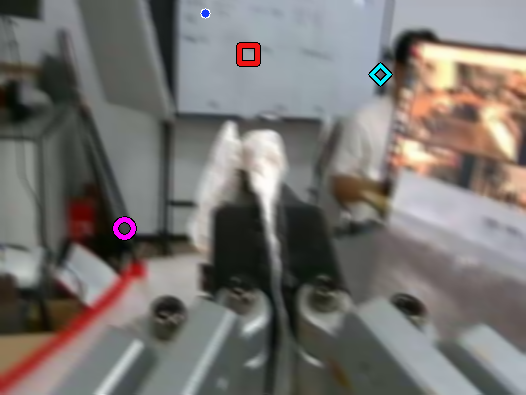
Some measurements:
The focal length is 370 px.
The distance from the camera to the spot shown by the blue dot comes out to 2.5 m.
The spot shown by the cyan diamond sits 3.1 m from the camera.
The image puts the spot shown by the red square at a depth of 2.7 m.
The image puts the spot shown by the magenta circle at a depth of 2.8 m.
